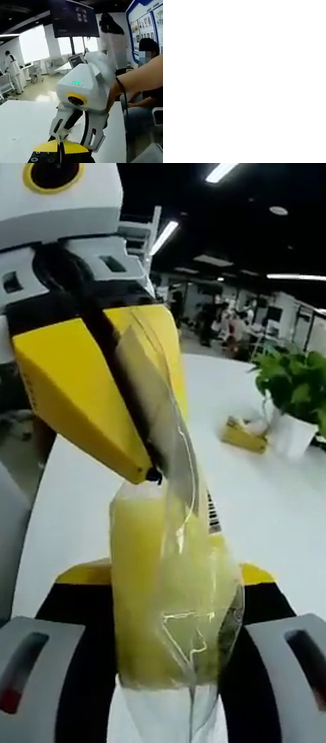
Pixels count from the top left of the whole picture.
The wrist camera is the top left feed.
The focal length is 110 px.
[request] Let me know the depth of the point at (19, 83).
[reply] Approx. 336.5 cm
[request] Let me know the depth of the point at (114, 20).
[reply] Approx. 400.5 cm
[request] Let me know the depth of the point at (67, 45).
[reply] Approx. 482.4 cm
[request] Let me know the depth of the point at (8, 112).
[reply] Approx. 77.7 cm
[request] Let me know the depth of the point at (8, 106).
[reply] Approx. 89.3 cm
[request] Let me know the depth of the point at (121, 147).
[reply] Approx. 40.2 cm
